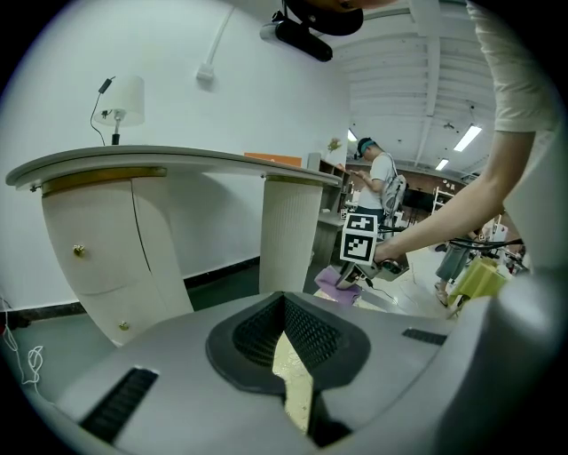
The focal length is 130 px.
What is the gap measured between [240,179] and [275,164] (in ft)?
1.823

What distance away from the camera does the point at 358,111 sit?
84.65 inches

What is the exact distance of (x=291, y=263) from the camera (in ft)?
2.120

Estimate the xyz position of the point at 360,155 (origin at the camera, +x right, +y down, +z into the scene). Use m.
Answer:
(0.897, -0.823, 1.304)

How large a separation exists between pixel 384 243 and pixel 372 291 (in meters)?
1.609

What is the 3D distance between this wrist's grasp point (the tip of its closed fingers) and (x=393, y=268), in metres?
0.256

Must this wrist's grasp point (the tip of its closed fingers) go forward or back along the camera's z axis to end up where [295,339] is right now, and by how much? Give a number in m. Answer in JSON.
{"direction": "back", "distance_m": 0.027}

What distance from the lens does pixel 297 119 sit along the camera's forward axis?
99.3cm

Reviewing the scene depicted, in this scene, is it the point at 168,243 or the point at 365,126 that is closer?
the point at 168,243

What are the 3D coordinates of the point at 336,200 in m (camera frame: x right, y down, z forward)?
(0.727, -0.367, 1.702)

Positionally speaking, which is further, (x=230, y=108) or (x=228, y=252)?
(x=228, y=252)

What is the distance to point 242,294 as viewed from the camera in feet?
2.722

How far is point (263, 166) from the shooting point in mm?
339

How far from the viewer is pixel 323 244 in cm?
128.1

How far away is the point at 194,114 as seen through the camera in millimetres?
516

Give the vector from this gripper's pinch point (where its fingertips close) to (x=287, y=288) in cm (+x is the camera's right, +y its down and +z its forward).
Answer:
(1.9, 27.7, 58.8)

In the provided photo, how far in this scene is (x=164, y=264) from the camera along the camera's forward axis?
1.030 feet

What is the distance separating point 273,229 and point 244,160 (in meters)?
0.354

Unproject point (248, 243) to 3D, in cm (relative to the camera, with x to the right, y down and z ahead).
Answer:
(-26.6, 11.8, 102.4)

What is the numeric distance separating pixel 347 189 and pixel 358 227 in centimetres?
185.8

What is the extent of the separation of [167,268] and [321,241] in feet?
3.978

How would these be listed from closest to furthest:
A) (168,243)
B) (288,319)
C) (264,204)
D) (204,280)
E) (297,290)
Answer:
(288,319)
(168,243)
(264,204)
(297,290)
(204,280)

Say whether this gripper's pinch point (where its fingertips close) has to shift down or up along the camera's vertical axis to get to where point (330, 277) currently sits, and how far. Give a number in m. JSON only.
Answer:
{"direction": "down", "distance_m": 0.078}

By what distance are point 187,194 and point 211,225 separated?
237 mm

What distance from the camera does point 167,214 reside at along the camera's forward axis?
0.331 m

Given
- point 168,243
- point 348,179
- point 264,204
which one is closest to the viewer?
point 168,243
